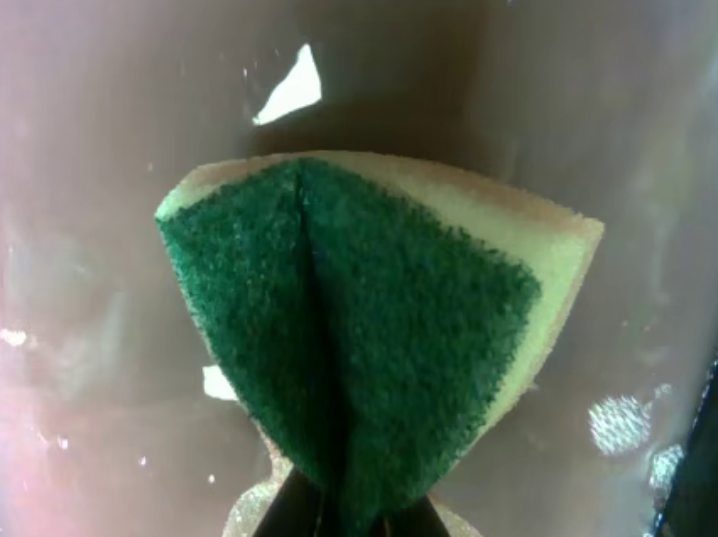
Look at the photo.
> In the wrist cam view, is the sponge up or down from where the gripper points, and by how much?
4.1 centimetres up in the wrist view.
> Need the left-right offset of the sponge wrt the fingertips.
About 0.4 centimetres right.
